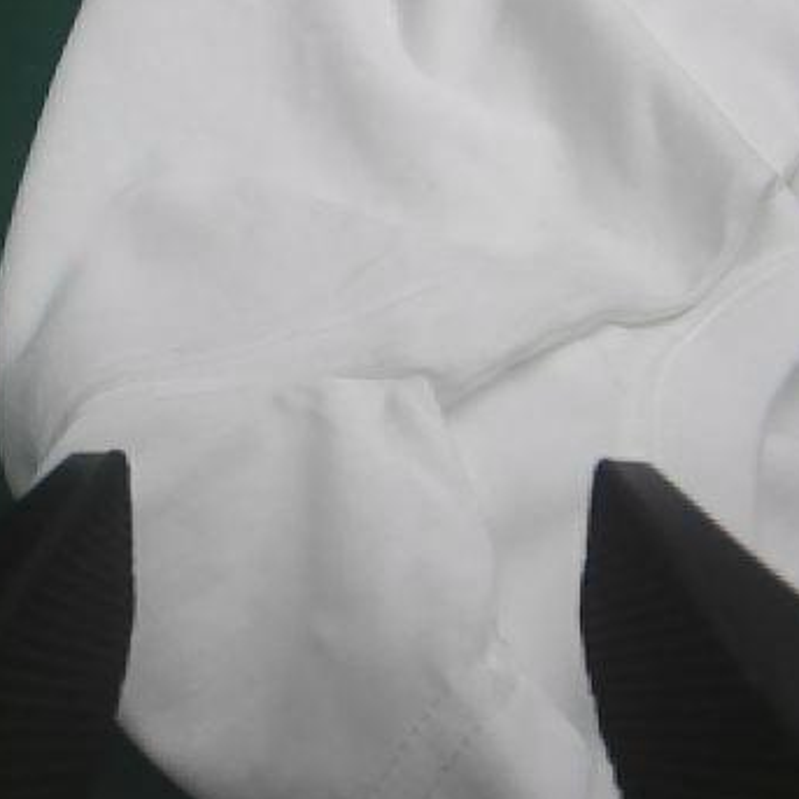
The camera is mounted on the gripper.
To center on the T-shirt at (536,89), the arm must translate right.
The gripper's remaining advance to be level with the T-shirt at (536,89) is 18.9 centimeters.
